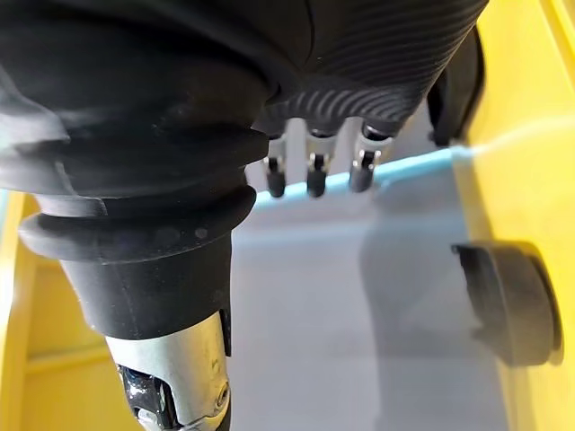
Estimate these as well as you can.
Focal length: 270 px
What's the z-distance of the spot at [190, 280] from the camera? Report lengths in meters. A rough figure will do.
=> ~0.07 meters
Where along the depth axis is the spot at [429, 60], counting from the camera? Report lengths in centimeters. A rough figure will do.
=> ~8 centimeters
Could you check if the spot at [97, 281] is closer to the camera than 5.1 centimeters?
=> no
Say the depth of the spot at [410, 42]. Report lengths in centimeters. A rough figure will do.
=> ~7 centimeters
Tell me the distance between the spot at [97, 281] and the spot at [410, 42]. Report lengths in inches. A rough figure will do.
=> ~4 inches
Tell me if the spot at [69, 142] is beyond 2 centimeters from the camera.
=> yes
